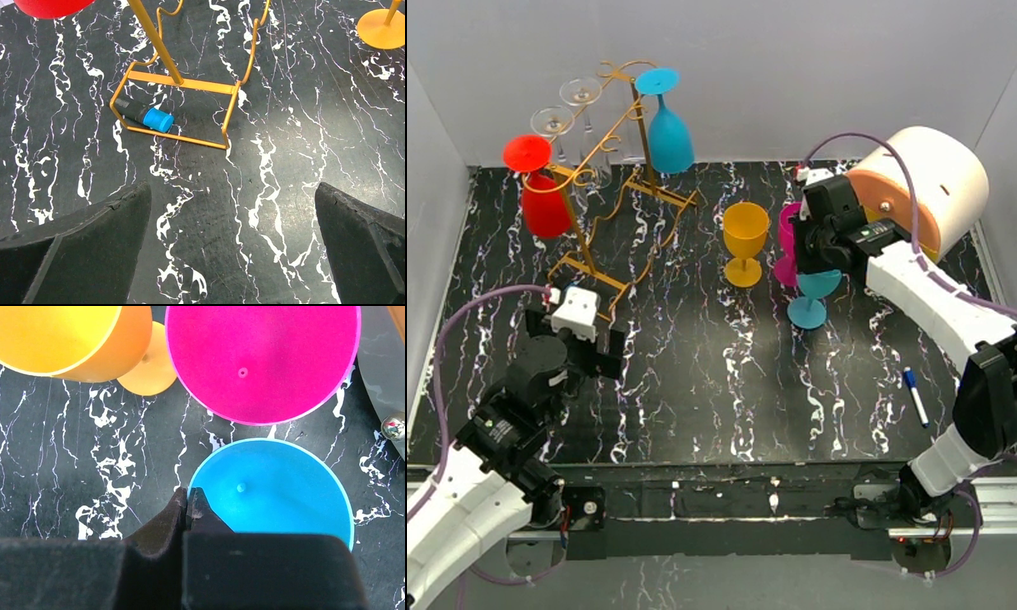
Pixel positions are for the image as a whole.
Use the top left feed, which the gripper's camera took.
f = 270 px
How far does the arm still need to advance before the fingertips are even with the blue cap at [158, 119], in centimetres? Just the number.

18.1

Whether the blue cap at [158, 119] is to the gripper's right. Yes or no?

no

